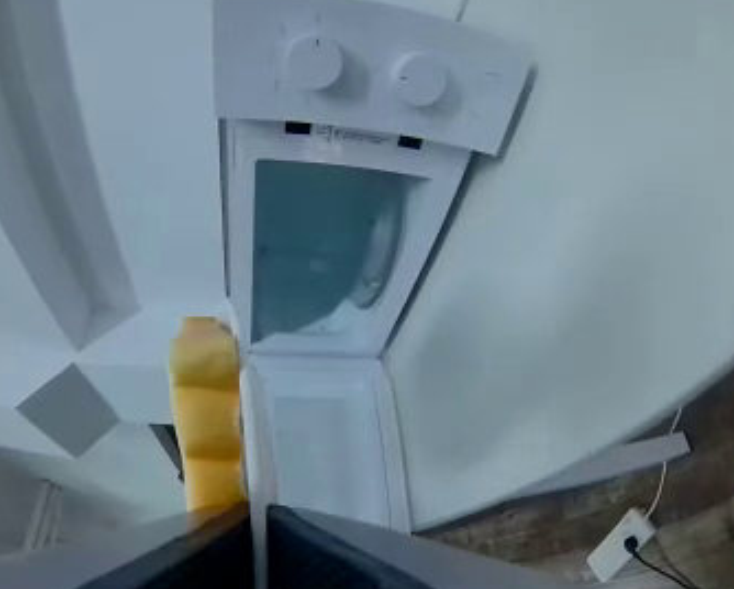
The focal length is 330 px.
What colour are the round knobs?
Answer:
White
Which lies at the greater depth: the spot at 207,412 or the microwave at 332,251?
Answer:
The farther one is the microwave.
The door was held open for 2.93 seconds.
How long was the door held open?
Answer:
2.93 seconds
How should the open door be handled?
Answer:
Move it gently along its hinge without forcing it.
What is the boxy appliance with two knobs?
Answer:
A microwave
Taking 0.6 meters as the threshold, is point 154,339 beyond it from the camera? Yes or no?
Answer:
yes
